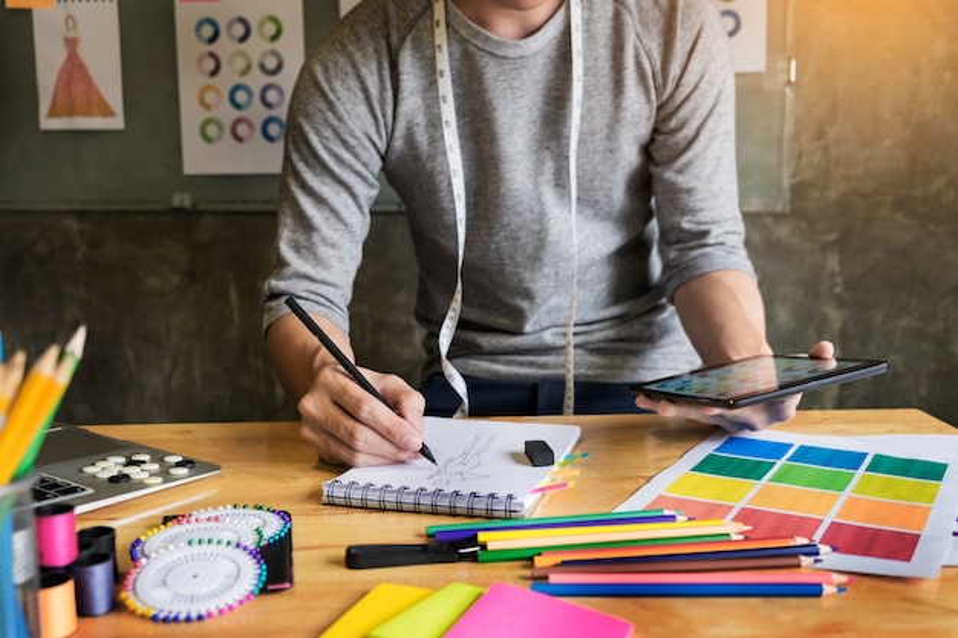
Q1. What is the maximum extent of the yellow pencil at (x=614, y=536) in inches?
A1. 6.3 in.

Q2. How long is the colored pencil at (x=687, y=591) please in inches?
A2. 7.0 in.

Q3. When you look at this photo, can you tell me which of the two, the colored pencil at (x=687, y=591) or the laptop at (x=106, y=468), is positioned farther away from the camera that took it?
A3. The laptop.

